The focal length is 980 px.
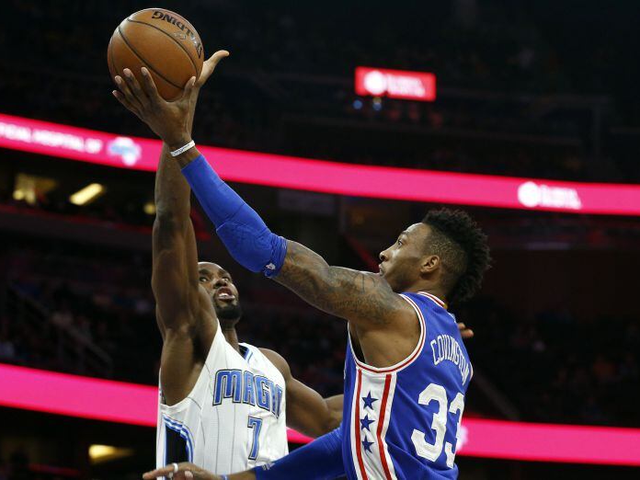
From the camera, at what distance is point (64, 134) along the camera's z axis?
16.5 meters

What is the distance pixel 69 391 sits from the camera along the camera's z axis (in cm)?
1286

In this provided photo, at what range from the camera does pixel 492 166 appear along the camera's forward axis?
2032cm

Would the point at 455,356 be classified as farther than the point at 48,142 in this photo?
No

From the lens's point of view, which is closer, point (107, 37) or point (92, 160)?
point (92, 160)

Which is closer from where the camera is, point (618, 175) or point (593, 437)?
point (593, 437)

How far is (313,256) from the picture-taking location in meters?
3.26

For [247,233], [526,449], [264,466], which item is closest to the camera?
[247,233]

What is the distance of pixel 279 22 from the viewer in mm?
24604

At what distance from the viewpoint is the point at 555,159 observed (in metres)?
21.6

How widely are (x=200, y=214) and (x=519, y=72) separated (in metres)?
8.97

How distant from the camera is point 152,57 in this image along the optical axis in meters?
3.31

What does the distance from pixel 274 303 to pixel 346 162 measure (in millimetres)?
3009

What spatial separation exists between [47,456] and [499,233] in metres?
10.4

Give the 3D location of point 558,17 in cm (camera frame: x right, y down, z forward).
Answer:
(670, -624, 2759)

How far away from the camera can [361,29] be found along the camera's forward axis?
26444 mm

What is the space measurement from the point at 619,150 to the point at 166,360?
785 inches

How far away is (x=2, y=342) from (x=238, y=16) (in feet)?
43.9

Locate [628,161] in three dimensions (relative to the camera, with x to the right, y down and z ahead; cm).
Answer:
(682, -174, 2173)

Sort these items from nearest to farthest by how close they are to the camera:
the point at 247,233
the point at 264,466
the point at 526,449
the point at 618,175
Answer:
1. the point at 247,233
2. the point at 264,466
3. the point at 526,449
4. the point at 618,175

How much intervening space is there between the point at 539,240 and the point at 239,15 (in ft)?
31.3

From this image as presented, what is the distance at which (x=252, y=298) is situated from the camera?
17.6 m

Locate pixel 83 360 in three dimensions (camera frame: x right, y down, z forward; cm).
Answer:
(-333, 170, 1379)
